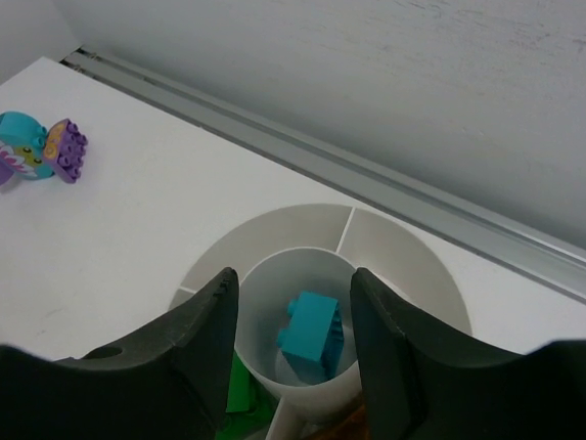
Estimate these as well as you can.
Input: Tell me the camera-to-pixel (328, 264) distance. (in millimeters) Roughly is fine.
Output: 182
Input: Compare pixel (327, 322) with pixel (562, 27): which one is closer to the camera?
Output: pixel (327, 322)
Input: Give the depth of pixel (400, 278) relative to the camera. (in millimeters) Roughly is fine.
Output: 219
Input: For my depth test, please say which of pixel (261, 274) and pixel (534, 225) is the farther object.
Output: pixel (534, 225)
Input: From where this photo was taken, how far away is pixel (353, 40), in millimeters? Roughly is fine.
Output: 321
